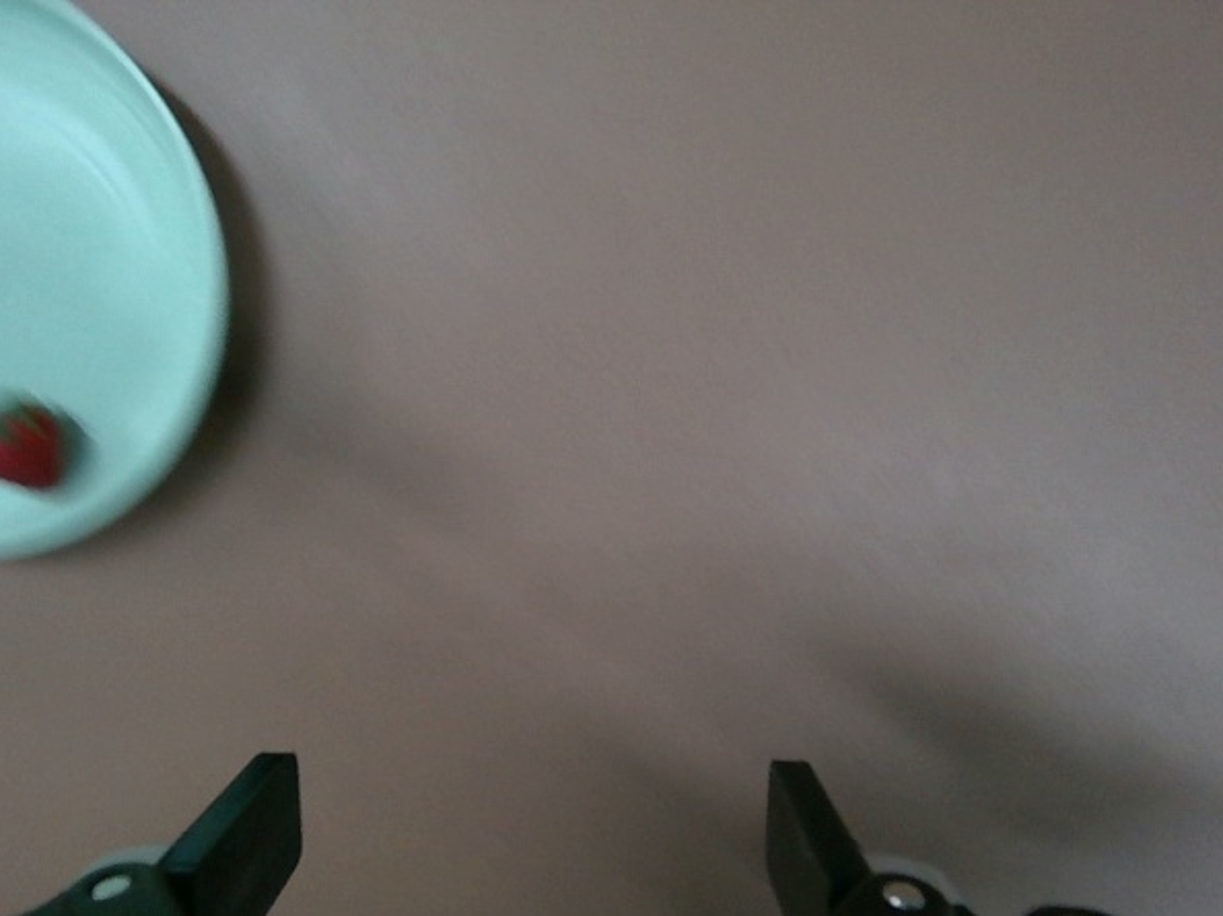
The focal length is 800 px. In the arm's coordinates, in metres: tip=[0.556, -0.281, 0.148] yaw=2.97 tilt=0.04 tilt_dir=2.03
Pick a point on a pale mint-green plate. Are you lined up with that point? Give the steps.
Pale mint-green plate: pixel (64, 229)
Where the gripper would land: (550, 614)
Error right in the image: about -0.174 m
Error up in the image: about 0.148 m
Image right, in the arm's axes = (cos(yaw), sin(yaw)) = (cos(2.97), sin(2.97)) = (-0.985, 0.171)
Image up, in the arm's axes = (-sin(yaw), cos(yaw)) = (-0.171, -0.985)
Move = error right * image right + error up * image up = -0.174 * (-0.985, 0.171) + 0.148 * (-0.171, -0.985) = (0.146, -0.176) m
Goal = tip + move = (0.556, -0.281) + (0.146, -0.176) = (0.702, -0.457) m
Distance to move = sqrt(0.146^2 + (-0.176)^2) = 0.229 m
Lined up (within 0.02 m)? 0.229 >= 0.02, so no
